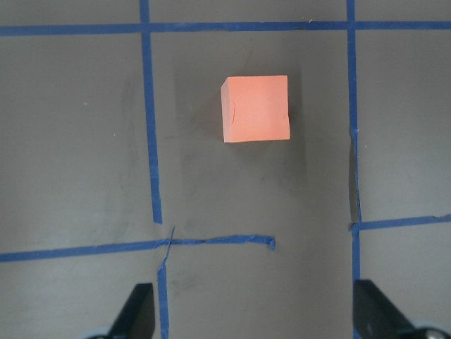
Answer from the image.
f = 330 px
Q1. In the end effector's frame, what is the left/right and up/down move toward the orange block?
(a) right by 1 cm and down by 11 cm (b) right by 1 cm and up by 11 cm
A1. b

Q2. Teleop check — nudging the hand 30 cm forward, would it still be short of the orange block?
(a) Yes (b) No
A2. b

